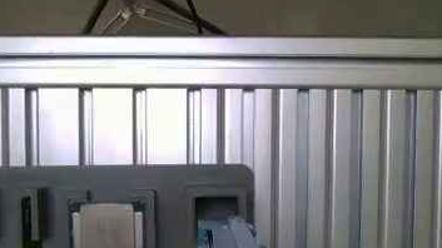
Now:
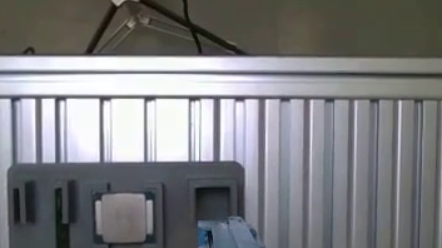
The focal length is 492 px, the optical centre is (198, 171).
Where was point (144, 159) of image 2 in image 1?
[133, 162]
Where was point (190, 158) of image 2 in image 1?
[189, 161]
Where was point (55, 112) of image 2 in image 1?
[25, 104]
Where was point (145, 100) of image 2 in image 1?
[134, 91]
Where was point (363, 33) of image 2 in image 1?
[374, 25]
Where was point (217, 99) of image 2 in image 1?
[221, 89]
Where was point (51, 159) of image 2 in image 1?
[21, 162]
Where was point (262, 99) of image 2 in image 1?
[275, 89]
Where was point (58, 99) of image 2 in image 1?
[28, 89]
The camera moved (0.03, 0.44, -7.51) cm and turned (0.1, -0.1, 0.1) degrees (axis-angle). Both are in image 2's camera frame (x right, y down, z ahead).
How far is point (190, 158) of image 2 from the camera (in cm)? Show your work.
Same point in image 1: (189, 161)
Lens distortion: small
Without the rotation = (189, 161) rotated by (-0.1, 0.1, -0.1) degrees = (190, 162)
Shift in y = 162 - 158 = 4 px, too small to triangulate
Estimated depth ≈ 43.5 cm
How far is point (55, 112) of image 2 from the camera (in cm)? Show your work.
Same point in image 1: (25, 104)
Lens distortion: small
Without the rotation = (25, 104) rotated by (-0.1, 0.1, -0.1) degrees = (26, 105)
Shift in x = 26 - 55 = -29 px
Pixels from centre = 26 - 198 = -172 px
Depth = (focal length * move right - pixels from centre * move ahead) / shift = (492 * 0.03 - (-172) * (-7.51)) / (-29) = (14.76 - 1291.72) / (-29) = -1276.96 / (-29) = 44.0 cm
